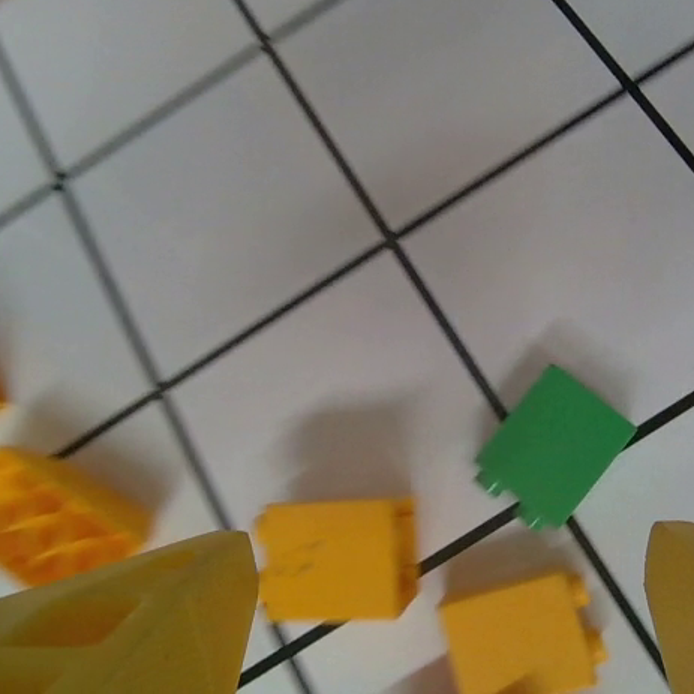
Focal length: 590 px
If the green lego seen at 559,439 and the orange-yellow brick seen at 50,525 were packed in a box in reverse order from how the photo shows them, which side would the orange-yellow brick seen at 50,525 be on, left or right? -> right
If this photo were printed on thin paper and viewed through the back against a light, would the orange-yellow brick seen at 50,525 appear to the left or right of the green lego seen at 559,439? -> right
